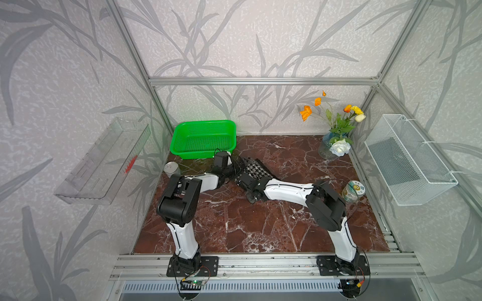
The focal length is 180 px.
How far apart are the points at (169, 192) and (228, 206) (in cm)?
44.0
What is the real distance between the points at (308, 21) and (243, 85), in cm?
41.6
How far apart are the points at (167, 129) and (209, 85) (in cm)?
42.1
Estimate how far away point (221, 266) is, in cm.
76.6
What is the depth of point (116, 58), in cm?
76.6
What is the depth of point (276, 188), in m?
0.627
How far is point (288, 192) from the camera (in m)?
0.589
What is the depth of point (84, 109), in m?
0.624
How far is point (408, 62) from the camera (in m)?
0.811
